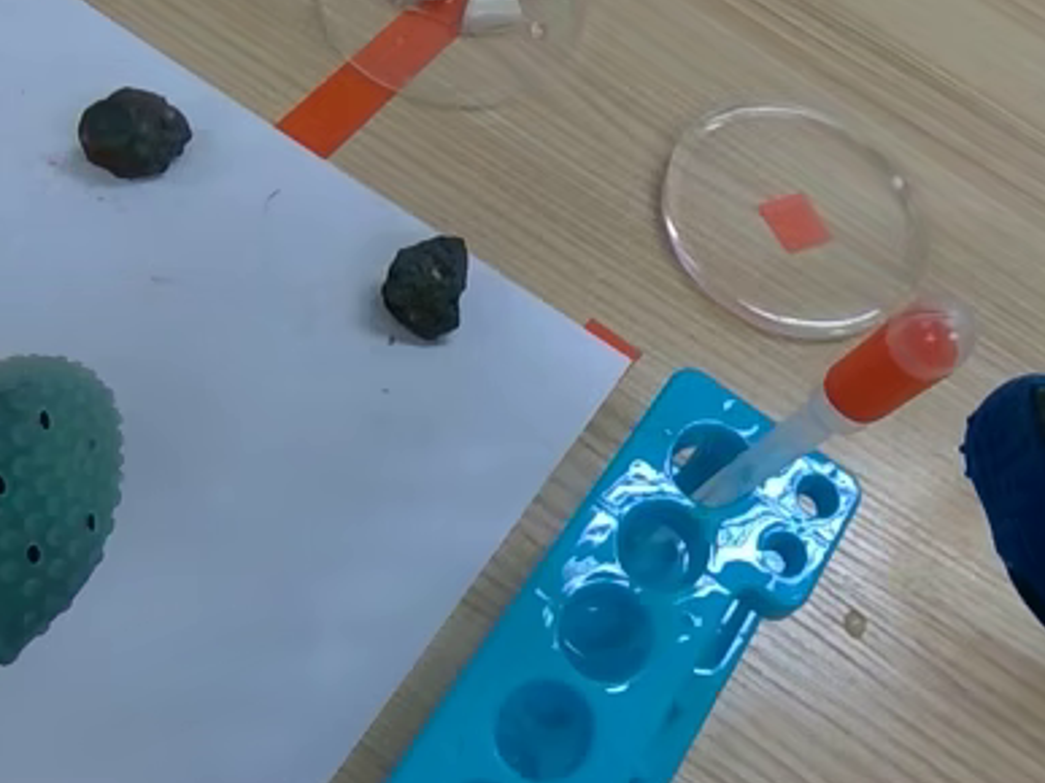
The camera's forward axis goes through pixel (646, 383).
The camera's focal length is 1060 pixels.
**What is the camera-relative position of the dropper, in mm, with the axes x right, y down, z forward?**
40, -6, 150

